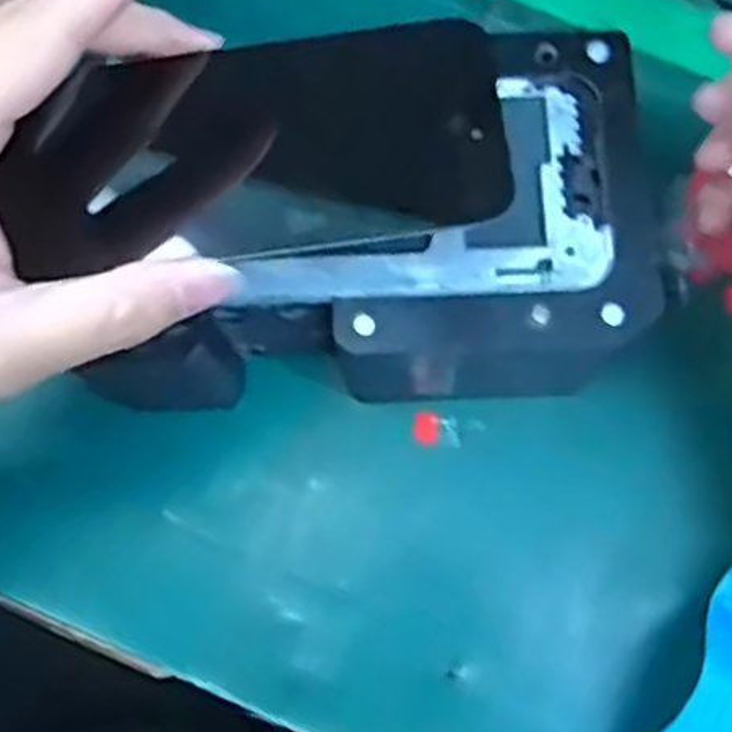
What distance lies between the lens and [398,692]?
347 mm

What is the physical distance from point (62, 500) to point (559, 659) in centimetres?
19.8

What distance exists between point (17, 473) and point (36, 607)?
51mm

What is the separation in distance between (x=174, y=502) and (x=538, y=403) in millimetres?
146

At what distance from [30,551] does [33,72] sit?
19.9 cm

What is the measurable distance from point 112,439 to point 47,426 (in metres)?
0.026

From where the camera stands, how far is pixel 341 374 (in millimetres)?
371

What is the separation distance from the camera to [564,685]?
0.351 metres

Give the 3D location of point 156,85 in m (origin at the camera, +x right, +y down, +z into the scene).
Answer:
(-0.067, -0.090, 0.297)

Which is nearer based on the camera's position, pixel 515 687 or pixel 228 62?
pixel 228 62

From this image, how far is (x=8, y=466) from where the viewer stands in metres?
0.372

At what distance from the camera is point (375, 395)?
36.9 cm

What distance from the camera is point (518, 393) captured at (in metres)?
0.365

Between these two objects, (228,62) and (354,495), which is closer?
(228,62)

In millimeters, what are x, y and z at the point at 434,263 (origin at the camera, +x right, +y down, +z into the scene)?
(22, -33, 295)

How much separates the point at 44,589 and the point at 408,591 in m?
0.135

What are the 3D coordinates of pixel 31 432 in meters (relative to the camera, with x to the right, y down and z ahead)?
(-0.129, 0.025, 0.374)

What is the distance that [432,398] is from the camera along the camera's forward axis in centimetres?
36.6

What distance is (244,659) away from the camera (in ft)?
1.137

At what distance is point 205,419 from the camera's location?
1.223ft
